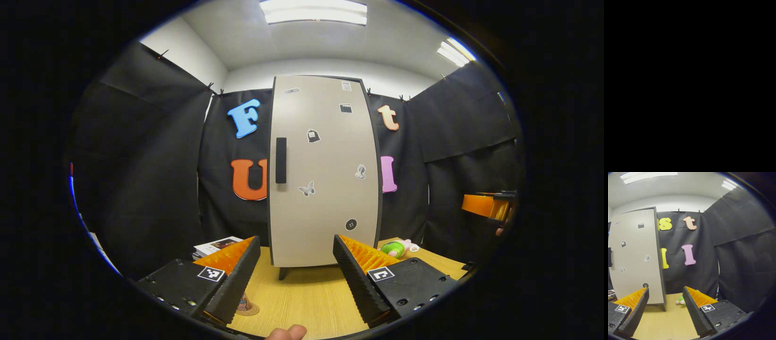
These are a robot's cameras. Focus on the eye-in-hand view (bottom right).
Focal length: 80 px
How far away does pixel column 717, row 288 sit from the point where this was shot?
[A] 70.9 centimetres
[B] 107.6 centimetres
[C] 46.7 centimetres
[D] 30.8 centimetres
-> B
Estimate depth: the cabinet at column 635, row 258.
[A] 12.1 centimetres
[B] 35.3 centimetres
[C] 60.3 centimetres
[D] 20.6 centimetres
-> B
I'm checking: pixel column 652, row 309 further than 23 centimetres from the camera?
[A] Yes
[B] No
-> A
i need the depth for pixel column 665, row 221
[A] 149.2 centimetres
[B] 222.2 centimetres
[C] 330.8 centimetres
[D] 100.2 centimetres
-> D
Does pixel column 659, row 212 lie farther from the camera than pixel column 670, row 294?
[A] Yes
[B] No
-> A
